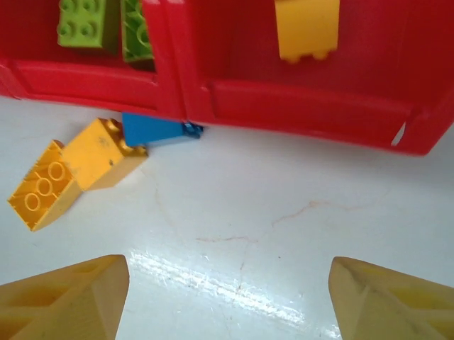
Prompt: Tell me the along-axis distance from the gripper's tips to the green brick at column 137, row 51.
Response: 115 millimeters

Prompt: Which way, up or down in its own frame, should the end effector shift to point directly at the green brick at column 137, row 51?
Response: up

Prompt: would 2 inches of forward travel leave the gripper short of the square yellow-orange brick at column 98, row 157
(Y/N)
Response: Y

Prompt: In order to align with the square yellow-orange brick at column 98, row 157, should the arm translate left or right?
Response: left

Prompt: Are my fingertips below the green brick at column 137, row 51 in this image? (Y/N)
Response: Y

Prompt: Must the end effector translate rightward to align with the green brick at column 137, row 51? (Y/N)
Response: N

